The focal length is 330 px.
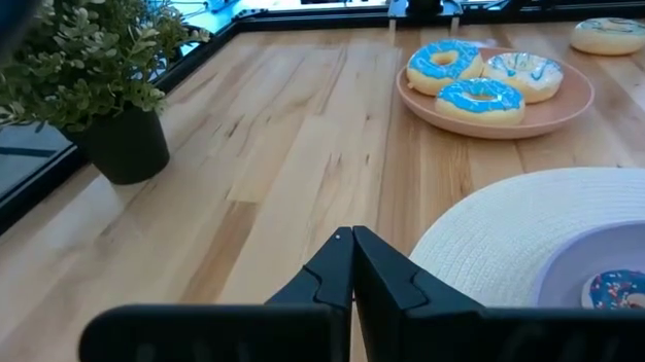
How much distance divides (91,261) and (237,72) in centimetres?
35.2

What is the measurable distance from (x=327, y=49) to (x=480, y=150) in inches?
13.27

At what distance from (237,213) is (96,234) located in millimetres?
120

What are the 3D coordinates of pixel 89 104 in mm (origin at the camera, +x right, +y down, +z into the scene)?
(-163, -54, 233)

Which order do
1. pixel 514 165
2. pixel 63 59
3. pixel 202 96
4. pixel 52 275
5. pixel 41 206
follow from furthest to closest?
pixel 202 96
pixel 41 206
pixel 514 165
pixel 52 275
pixel 63 59

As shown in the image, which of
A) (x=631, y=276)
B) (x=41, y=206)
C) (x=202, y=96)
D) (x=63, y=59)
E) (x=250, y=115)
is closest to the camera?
(x=631, y=276)

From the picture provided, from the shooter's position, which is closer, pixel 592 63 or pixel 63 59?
pixel 63 59

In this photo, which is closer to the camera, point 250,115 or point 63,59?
point 63,59

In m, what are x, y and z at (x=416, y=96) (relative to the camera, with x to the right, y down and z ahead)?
(0.107, -0.096, 0.379)

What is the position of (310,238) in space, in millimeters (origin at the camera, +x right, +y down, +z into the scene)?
(-9, 43, 253)

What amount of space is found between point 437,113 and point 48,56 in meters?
0.31

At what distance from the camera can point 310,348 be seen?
0.116 feet

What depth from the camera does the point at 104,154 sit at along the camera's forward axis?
295 mm

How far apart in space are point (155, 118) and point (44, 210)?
0.438 ft

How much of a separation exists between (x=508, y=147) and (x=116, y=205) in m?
0.37

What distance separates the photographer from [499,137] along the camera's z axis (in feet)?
1.00

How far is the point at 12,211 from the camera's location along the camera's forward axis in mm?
304

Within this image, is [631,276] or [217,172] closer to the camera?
[631,276]

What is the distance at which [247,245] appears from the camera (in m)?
0.25

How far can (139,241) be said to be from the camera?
0.27 metres

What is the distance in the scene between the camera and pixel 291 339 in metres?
0.04

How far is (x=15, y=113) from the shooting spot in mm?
214

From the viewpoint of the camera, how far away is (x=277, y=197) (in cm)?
29.2
